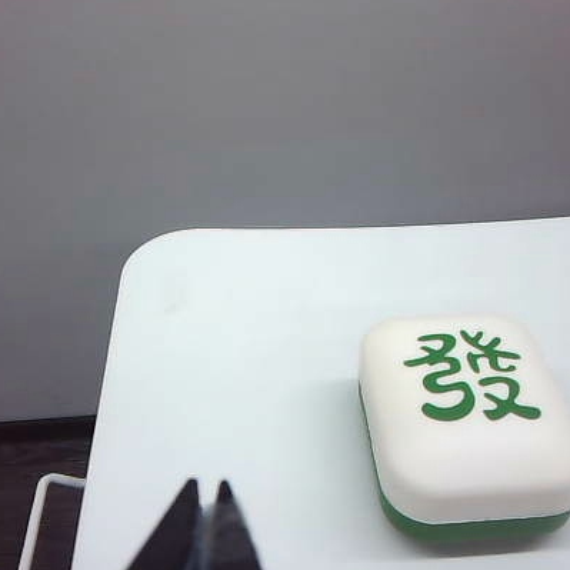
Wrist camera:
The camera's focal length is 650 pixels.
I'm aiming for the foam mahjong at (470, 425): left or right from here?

right

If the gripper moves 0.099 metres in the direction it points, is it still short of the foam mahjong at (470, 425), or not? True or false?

true

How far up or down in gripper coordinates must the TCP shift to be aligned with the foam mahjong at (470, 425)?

down by 0.113 metres

